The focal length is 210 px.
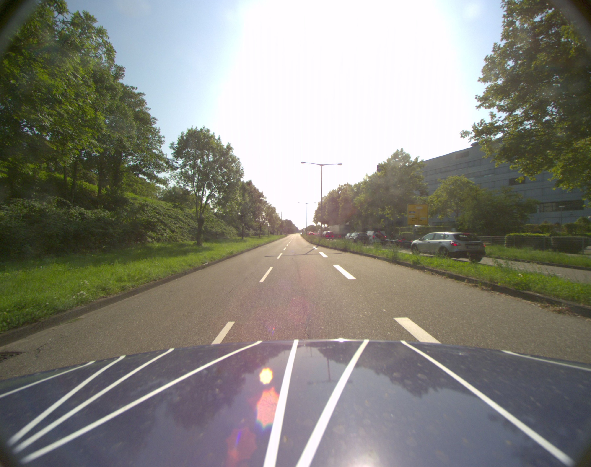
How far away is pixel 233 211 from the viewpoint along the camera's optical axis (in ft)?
68.5

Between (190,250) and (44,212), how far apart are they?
7094 mm

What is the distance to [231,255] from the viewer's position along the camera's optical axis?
1380 cm

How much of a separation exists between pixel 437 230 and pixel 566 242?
94.7 feet

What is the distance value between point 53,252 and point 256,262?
879cm

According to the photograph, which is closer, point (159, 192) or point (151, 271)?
point (151, 271)

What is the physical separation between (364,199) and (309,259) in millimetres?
25819

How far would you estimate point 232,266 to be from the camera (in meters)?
10.7

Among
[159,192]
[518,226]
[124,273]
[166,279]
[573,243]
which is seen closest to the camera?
[166,279]

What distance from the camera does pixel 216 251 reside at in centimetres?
1550

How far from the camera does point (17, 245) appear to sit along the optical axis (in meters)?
7.76

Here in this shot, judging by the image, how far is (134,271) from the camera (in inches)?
307

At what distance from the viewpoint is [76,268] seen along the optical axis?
7885 millimetres

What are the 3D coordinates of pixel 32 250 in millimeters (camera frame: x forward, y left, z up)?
(8335, 10598, -594)

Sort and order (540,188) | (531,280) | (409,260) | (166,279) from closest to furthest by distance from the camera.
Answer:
(531,280), (166,279), (409,260), (540,188)

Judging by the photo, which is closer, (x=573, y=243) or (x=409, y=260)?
(x=409, y=260)

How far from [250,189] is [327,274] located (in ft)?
85.1

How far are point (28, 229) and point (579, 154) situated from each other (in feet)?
95.6

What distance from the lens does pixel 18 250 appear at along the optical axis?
7.96 m

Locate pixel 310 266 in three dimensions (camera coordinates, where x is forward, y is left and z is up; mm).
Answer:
(10151, -691, -1499)

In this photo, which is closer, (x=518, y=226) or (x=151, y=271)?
(x=151, y=271)

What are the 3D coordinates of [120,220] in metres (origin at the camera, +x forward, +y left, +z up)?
(13.80, 11.73, 1.03)

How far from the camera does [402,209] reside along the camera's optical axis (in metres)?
28.7
